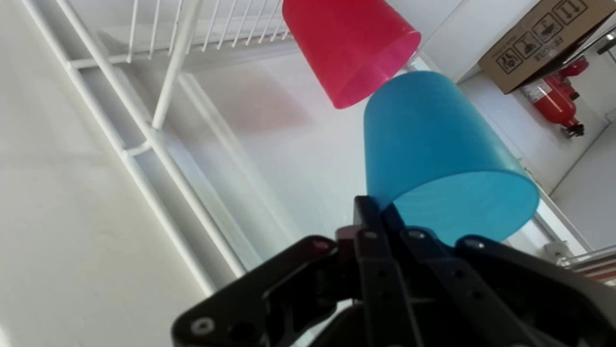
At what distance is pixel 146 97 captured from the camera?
0.22 metres

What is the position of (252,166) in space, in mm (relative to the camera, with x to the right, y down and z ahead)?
(-40, -6, 241)

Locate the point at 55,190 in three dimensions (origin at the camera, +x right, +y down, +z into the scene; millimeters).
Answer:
(-124, 7, 171)

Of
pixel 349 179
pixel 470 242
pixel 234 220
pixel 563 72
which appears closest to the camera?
pixel 470 242

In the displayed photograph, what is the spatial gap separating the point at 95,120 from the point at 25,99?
0.03m

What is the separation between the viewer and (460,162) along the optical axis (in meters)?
0.14

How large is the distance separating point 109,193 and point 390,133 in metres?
0.14

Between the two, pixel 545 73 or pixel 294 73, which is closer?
pixel 294 73

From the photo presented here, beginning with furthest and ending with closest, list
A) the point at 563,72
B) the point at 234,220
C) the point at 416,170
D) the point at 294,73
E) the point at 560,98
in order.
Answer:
the point at 563,72, the point at 560,98, the point at 294,73, the point at 234,220, the point at 416,170

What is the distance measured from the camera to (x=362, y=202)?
15.9cm

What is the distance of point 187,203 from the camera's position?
19.5 cm

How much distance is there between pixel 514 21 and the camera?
2.566 ft

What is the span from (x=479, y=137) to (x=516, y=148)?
94.4cm

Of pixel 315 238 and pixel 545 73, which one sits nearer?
pixel 315 238

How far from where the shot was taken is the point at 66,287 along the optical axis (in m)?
0.15

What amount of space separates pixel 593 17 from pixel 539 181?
0.40m

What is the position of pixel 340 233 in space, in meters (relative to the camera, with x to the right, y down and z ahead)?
(0.012, 0.023, 0.139)

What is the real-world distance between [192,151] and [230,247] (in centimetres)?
7.2

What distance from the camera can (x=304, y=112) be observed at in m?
0.29

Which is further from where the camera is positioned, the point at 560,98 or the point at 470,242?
the point at 560,98

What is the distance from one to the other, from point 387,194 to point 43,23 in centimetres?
21.9

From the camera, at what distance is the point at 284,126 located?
0.27 metres

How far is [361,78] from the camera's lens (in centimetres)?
25.3
